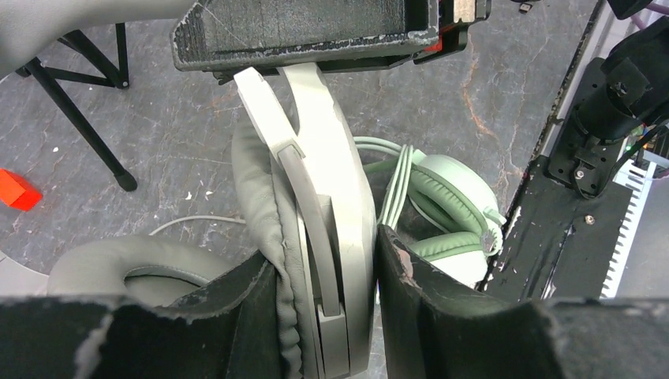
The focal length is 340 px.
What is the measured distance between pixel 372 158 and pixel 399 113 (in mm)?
75

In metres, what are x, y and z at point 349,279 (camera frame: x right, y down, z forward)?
(0.003, 0.029, 0.112)

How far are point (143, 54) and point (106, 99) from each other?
0.285 feet

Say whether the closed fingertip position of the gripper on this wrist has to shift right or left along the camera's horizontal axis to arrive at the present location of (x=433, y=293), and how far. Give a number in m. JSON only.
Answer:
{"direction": "right", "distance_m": 0.024}

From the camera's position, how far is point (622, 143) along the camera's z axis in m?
0.422

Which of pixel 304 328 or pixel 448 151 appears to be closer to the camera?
pixel 304 328

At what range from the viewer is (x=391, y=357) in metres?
0.110

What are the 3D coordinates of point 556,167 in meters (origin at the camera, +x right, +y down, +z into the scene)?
(0.265, -0.028, 0.414)

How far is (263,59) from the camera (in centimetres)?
10.6

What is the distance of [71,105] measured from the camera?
0.345m

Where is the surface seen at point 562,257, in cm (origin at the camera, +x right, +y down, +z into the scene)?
(25.2, 7.6, 38.4)

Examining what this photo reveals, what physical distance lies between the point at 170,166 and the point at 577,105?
533 mm

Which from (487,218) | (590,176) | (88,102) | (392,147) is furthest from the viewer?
(88,102)

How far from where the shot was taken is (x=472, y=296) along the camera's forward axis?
77 millimetres

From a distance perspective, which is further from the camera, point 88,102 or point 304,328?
point 88,102

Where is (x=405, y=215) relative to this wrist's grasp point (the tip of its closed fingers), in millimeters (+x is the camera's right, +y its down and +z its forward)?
(81, 11, 259)

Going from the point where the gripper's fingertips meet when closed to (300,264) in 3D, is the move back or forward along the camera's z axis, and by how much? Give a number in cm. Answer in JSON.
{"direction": "back", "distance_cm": 4.3}

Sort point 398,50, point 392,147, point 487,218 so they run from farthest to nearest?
point 392,147
point 487,218
point 398,50

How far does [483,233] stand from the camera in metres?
0.330

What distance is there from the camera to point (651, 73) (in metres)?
0.315

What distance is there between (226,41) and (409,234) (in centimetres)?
32.5

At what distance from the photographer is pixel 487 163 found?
16.84 inches

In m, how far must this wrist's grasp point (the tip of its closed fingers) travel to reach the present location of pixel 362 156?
0.294

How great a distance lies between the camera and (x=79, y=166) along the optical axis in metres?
0.443

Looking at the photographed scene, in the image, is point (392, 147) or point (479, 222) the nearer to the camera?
point (479, 222)

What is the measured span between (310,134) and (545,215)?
38.9cm

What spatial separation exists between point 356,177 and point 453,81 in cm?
41.2
